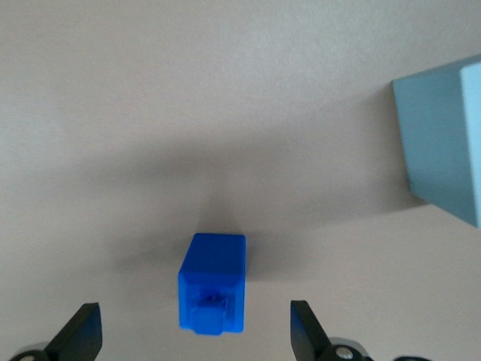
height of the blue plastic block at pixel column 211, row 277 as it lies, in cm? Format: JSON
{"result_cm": 8.5}
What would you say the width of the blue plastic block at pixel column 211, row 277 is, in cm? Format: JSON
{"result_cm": 4.4}
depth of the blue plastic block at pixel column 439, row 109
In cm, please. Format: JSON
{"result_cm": 18.6}
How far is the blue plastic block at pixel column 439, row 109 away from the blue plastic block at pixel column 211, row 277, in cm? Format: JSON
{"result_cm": 17.2}
